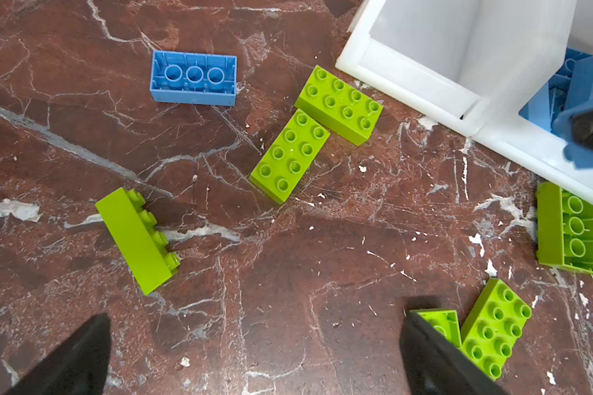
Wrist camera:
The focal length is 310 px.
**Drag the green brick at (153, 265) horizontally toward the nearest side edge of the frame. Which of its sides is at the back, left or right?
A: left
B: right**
B

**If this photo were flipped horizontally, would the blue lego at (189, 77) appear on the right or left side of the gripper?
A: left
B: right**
B

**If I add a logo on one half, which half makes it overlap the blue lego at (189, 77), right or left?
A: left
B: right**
A

